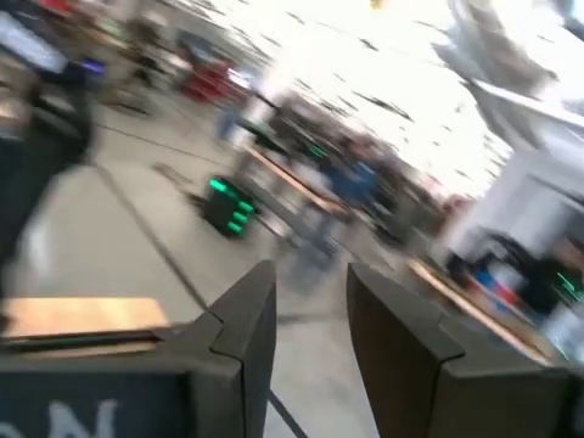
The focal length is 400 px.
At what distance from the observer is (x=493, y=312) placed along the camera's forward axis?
2740 mm

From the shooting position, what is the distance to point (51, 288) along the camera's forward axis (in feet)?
6.01

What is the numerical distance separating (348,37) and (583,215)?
2.97 metres

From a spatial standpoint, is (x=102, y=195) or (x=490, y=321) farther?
(x=102, y=195)

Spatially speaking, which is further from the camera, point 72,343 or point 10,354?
point 72,343

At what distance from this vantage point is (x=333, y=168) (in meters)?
3.76

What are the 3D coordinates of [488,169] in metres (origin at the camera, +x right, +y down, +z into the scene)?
(2.126, -0.538, 4.326)

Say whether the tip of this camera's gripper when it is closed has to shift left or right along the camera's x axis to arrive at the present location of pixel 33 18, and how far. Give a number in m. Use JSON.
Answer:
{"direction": "left", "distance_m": 0.237}

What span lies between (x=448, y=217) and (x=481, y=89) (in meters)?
1.38

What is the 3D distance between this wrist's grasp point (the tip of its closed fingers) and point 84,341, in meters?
0.71

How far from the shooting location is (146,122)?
17.454ft

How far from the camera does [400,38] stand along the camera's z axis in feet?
14.12

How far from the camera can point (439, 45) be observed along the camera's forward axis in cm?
401.0

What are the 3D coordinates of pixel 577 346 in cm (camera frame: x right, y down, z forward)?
(202.4, 90.3, 285.7)

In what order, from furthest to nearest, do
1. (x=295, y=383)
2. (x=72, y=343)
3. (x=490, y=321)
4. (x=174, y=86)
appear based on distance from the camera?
1. (x=174, y=86)
2. (x=490, y=321)
3. (x=295, y=383)
4. (x=72, y=343)

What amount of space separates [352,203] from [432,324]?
3.50 metres

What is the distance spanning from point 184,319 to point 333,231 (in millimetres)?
1759

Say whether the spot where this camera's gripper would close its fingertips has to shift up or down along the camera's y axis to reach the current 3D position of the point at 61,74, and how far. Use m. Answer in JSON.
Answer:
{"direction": "up", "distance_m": 0.186}

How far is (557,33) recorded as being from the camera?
318.1 centimetres

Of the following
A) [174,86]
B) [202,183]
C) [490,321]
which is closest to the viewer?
[490,321]

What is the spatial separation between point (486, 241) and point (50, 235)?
10.610 ft

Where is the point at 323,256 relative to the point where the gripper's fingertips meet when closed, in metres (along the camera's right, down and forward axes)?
(0.277, 0.323, 3.540)

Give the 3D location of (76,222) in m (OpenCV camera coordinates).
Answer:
(-1.415, 0.019, 2.473)

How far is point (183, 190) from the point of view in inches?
157.55

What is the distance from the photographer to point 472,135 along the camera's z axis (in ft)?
14.11

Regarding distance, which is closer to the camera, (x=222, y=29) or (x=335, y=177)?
(x=335, y=177)

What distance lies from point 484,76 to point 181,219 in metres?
3.26
